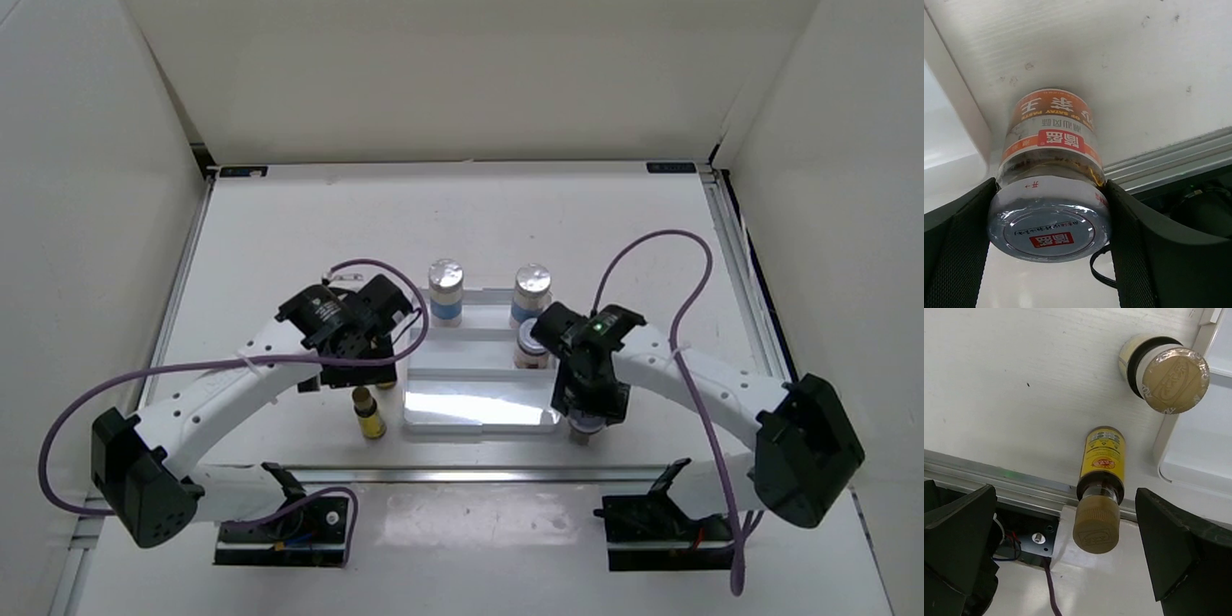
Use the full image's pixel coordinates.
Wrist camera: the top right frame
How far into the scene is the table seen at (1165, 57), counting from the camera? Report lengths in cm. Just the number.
18.0
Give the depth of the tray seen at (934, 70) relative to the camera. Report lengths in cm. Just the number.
12.2
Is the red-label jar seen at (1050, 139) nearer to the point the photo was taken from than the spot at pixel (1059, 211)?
No
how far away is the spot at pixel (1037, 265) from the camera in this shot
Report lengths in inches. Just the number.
12.1
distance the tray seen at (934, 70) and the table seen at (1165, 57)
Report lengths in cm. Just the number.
14.8
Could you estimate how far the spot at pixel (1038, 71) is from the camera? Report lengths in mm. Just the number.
169
